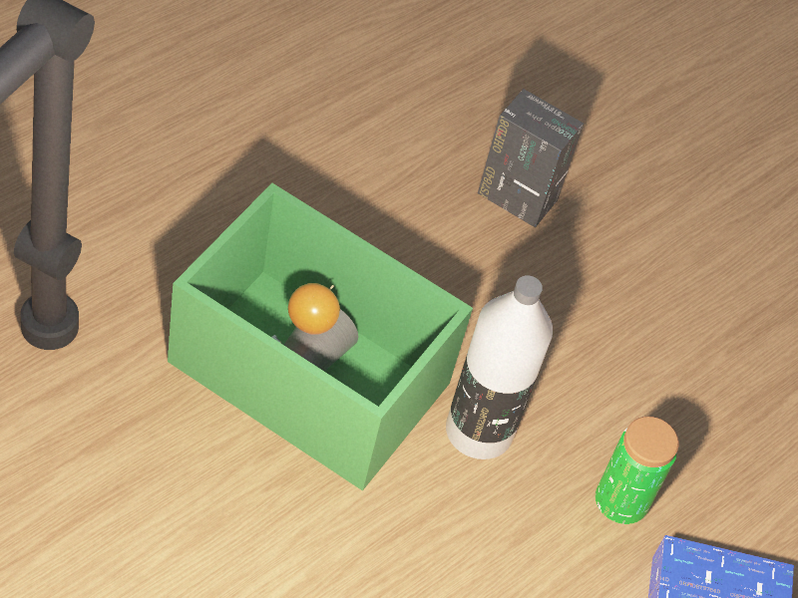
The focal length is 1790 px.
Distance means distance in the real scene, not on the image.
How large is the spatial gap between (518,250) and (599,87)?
0.345m

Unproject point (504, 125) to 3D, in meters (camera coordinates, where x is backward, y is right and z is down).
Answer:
(-2.362, 0.139, -0.230)

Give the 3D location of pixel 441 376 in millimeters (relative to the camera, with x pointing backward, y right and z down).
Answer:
(-2223, 53, 96)

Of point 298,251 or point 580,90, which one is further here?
point 580,90

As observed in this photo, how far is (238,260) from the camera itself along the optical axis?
224.5cm

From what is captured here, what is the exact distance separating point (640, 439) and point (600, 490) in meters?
0.122

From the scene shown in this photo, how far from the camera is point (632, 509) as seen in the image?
2.178m

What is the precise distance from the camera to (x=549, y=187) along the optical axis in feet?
7.868

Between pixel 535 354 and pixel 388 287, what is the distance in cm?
24.3

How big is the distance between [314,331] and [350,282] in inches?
3.82

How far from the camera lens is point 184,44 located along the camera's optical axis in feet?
8.438

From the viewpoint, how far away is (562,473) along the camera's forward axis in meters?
2.244

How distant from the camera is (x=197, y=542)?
6.942 ft

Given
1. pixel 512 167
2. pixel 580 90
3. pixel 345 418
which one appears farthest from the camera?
pixel 580 90

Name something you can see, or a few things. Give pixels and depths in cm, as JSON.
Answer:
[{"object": "box", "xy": [530, 157], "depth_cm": 237.7}, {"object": "bottle", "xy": [500, 371], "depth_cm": 207.9}]

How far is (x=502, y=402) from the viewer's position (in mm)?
2130

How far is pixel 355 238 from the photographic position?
2197mm
